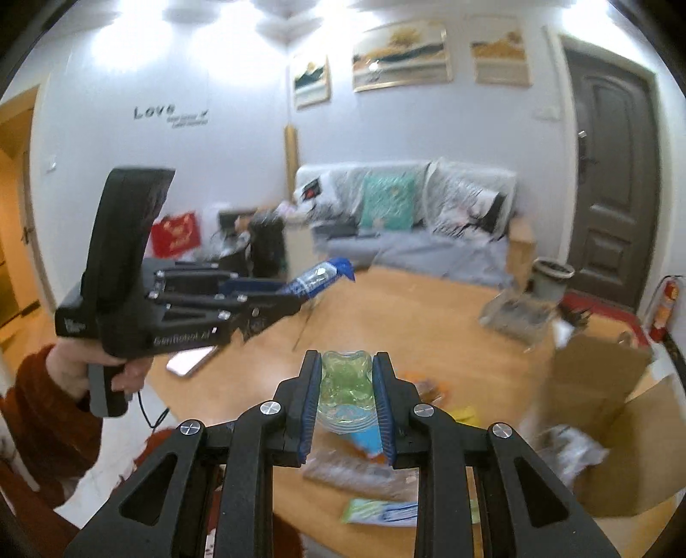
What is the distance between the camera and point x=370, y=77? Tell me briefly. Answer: From where the picture was taken, point x=370, y=77 is about 1543 mm away.
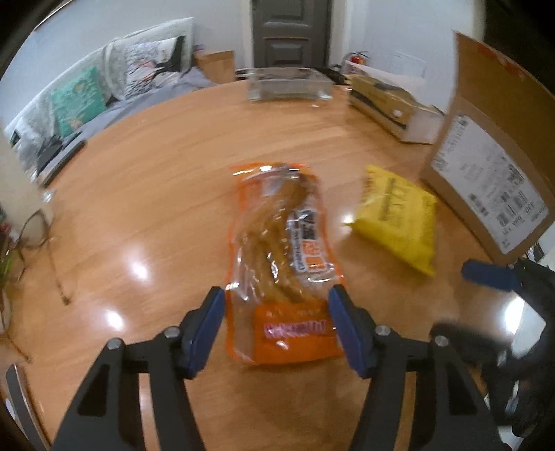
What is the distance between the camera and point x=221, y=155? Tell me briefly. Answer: From where the picture was taken, point x=221, y=155 is about 223 mm away.
